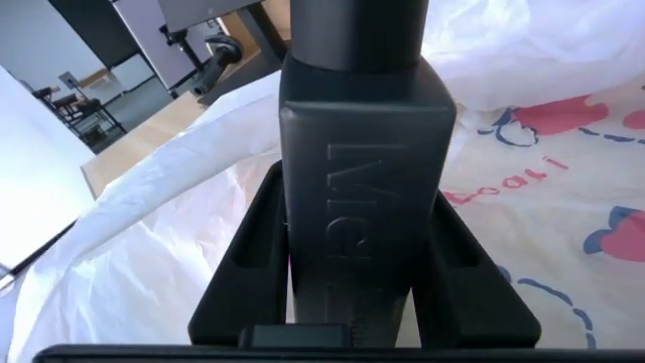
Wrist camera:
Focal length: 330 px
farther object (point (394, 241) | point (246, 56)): point (246, 56)
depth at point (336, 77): 2.6 inches
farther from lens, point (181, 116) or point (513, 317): point (181, 116)
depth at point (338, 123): 2.4 inches
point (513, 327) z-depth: 2.5 inches
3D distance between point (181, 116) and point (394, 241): 23.0 inches
